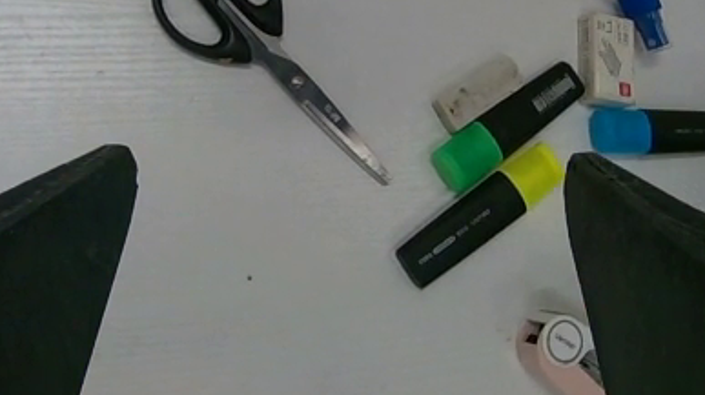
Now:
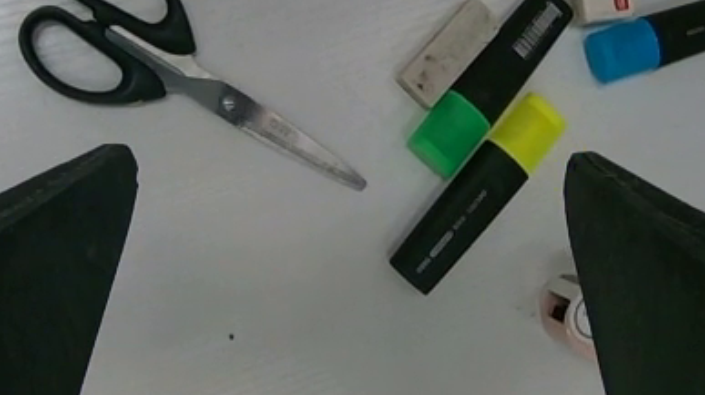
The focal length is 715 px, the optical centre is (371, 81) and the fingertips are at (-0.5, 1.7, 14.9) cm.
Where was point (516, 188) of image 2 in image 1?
[516, 216]
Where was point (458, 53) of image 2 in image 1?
[486, 94]
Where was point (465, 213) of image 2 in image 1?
[468, 224]
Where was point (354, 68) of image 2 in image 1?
[399, 85]
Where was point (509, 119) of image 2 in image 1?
[519, 158]
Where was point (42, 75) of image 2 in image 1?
[162, 20]
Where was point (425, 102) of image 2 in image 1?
[452, 126]
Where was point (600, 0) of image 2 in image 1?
[608, 83]
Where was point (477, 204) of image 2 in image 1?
[481, 218]
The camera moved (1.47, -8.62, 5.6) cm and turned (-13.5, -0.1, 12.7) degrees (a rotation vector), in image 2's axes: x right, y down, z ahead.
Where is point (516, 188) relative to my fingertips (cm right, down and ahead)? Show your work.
In image 1: (516, 216)
Lens distortion: small
Without the rotation = (516, 216) rotated by (13.5, 0.1, -12.7) degrees = (523, 12)
Disparity in y = 12 − 188 = -176 px
Pixels from centre = 12 − 81 = -69 px
Depth = (focal length × move down − pixels from centre × move ahead) ÷ disparity = (715 × (-8.62) − (-69) × 5.6) ÷ (-176) = (-6163.3 − (-386.4)) ÷ (-176) = -5776.9 ÷ (-176) = 32.8 cm
Right of the camera = (x − centre x) × depth ÷ focal length = (516 − 371) × 32.8 ÷ 715 = 6.7 cm
Down from the camera = (y − centre y) × depth ÷ focal length = (188 − 81) × 32.8 ÷ 715 = 4.9 cm
From the fingertips = (right, down, depth) − fingertips = (6.7, 4.9, 32.8) − (-0.5, 1.7, 14.9) = (7.2, 3.2, 17.9) cm
Between the fingers? no
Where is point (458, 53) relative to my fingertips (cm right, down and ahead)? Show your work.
In image 1: (486, 94)
Lens distortion: small
Without the rotation = (486, 94) rotated by (13.5, 0.1, -12.7) degrees = (472, -102)
Disparity in y = -102 − 53 = -155 px
Pixels from centre = -102 − 81 = -183 px
Depth = (focal length × move down − pixels from centre × move ahead) ÷ disparity = (715 × (-8.62) − (-183) × 5.6) ÷ (-155) = (-6163.3 − (-1024.8)) ÷ (-155) = -5138.5 ÷ (-155) = 33.2 cm
Right of the camera = (x − centre x) × depth ÷ focal length = (458 − 371) × 33.2 ÷ 715 = 4.0 cm
Down from the camera = (y − centre y) × depth ÷ focal length = (53 − 81) × 33.2 ÷ 715 = -1.3 cm
From the fingertips = (right, down, depth) − fingertips = (4.0, -1.3, 33.2) − (-0.5, 1.7, 14.9) = (4.5, -3.0, 18.3) cm
Between the fingers? no
